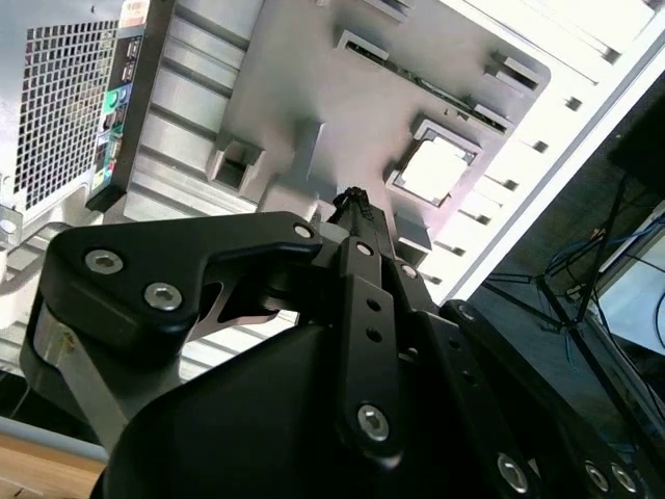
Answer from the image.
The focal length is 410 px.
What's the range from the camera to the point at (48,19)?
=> 7.6 inches
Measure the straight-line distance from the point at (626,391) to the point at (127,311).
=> 53.0 inches
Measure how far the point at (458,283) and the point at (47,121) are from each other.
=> 14.5 inches
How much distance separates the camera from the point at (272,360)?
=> 3.0 inches
